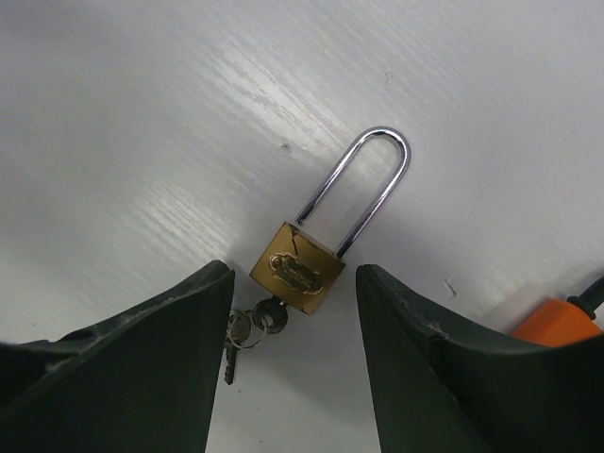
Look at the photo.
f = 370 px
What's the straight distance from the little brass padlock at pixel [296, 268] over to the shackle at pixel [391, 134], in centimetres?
Around 6.5 cm, point to point.
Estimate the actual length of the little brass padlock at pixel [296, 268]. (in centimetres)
8.0 cm end to end.
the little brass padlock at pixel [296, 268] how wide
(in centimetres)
Maybe 2.5 cm.
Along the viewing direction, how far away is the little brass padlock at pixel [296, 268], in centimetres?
Maybe 14.5 cm.
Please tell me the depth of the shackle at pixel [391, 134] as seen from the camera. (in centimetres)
Looks like 14.7 cm.
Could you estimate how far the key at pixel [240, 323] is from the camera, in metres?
The key at pixel [240, 323] sits about 0.157 m away.
